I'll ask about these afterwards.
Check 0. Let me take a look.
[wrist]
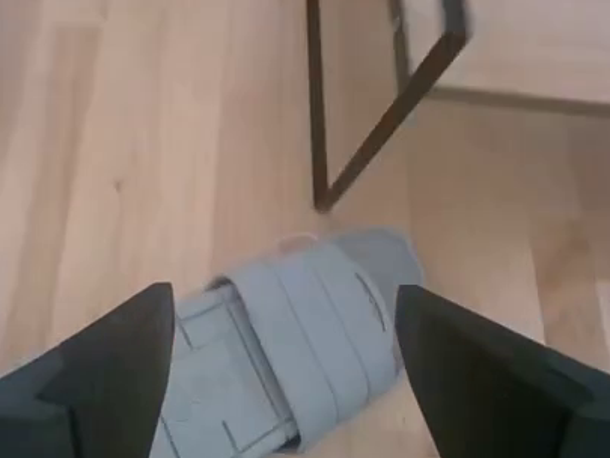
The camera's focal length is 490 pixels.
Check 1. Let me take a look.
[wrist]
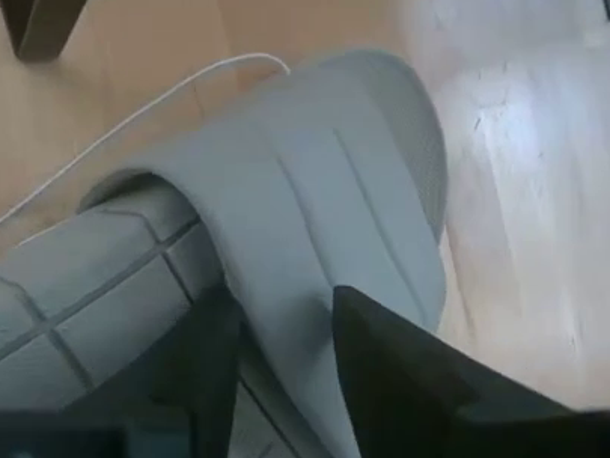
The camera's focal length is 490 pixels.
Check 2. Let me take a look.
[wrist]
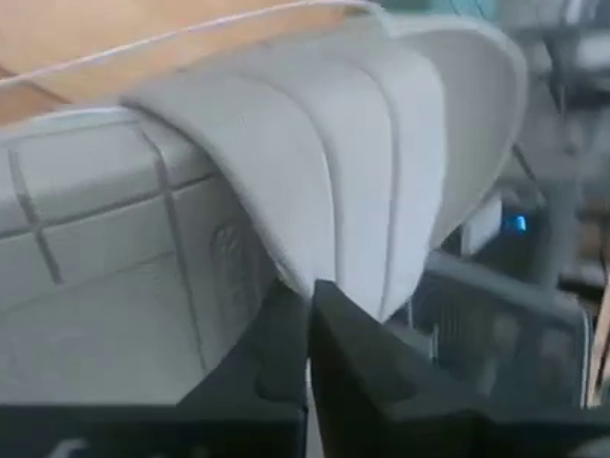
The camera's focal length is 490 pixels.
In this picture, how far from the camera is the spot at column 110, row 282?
117 mm
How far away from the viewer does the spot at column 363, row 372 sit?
65 mm
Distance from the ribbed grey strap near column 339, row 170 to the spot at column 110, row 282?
66 mm
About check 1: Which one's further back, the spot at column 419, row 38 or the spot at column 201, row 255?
the spot at column 419, row 38
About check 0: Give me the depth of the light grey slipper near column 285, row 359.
246 mm
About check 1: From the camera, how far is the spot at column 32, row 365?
75 mm
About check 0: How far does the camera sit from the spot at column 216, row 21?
377 mm
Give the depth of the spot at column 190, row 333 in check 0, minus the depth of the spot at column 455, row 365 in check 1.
176 mm
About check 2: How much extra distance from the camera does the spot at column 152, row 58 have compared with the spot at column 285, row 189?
294 mm
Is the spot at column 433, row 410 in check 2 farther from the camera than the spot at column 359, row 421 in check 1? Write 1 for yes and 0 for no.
0
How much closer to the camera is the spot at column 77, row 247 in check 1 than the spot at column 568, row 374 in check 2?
1248 mm
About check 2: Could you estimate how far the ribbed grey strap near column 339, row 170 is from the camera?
131 mm
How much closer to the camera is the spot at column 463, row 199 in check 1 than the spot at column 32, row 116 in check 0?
79 mm
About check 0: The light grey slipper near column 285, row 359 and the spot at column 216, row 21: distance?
270 mm
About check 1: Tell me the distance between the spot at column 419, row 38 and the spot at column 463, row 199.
76 mm
